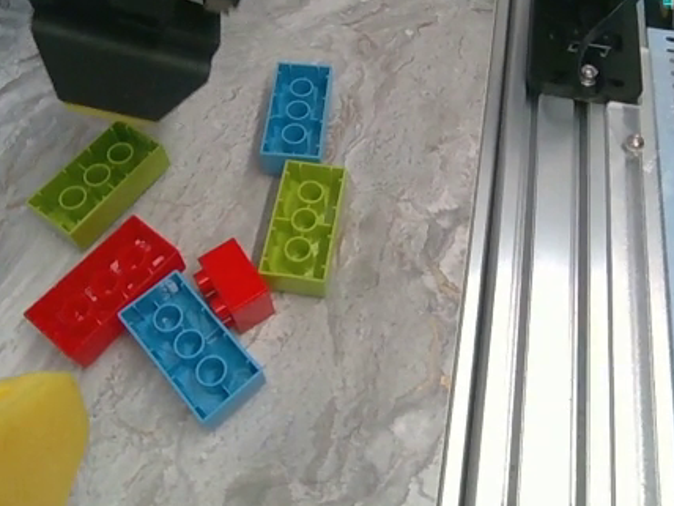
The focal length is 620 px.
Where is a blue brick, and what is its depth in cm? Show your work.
Location: (172, 323)
Edge pixels: (150, 292), (238, 405)
Size in pixels = √((238 − 150)² + (405 − 292)²) = 143 px
Real size ≈ 6.5 cm
Depth = focal length × real size ÷ size in pixels = 620 × 6.5 ÷ 143 = 28.2 cm
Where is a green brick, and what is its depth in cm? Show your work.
Location: (123, 163)
Edge pixels: (55, 226), (149, 137)
Size in pixels = √((149 − 55)² + (226 − 137)²) = 129 px
Real size ≈ 6.2 cm
Depth = focal length × real size ÷ size in pixels = 620 × 6.2 ÷ 129 = 29.8 cm
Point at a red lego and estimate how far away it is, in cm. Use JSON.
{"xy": [74, 316], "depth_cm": 27.2}
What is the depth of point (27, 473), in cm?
8.0
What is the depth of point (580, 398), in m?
0.286
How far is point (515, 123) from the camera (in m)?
0.371
